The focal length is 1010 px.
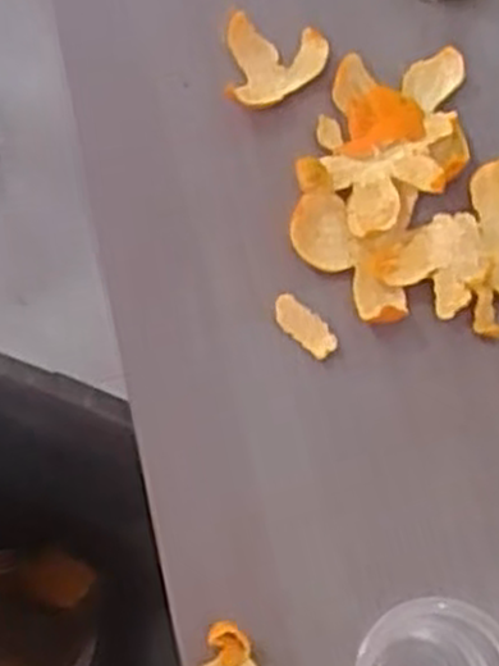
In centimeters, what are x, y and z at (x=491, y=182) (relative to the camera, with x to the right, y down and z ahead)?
(14.7, -9.1, 61.7)

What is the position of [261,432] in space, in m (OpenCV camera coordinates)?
(0.007, 0.057, 0.584)

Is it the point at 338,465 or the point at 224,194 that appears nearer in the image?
the point at 338,465

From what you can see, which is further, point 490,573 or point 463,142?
point 463,142

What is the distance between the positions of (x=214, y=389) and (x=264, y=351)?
0.122 feet

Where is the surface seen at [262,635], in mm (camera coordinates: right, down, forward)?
(7, 164, 551)

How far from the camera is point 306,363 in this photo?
0.593 m

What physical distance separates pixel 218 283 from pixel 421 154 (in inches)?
5.70

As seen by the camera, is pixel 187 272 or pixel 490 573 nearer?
pixel 490 573

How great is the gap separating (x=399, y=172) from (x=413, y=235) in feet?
0.130

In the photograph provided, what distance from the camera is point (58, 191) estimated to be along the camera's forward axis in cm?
126.7

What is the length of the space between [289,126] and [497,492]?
0.260 m

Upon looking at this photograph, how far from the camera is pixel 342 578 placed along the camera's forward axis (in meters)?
0.554

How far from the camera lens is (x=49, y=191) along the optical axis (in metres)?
1.270

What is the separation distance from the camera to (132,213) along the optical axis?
68.0cm

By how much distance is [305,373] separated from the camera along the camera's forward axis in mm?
592

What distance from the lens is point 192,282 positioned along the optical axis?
624mm

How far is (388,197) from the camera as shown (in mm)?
608

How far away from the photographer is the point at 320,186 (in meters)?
0.611

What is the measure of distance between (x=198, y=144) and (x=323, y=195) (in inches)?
4.13

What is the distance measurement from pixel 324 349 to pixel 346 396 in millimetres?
31
